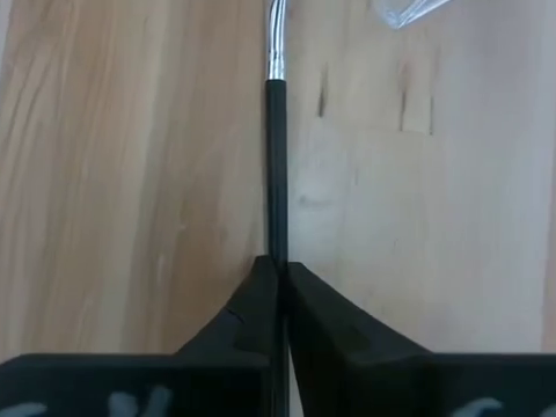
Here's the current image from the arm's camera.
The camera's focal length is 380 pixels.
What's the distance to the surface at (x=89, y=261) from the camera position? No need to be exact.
roughly 9 cm
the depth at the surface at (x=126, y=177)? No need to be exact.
roughly 9 cm
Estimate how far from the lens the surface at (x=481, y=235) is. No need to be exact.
roughly 11 cm
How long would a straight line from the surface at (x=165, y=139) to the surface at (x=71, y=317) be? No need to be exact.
roughly 5 cm
